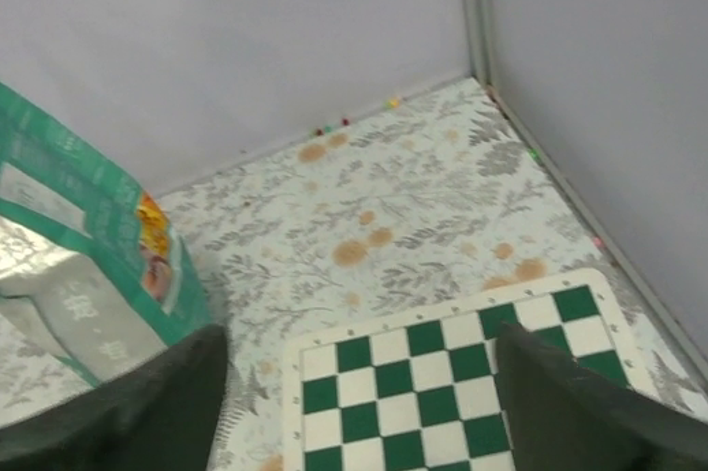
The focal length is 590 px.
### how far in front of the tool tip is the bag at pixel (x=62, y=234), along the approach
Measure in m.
0.22 m

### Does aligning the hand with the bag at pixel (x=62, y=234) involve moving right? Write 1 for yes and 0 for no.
0

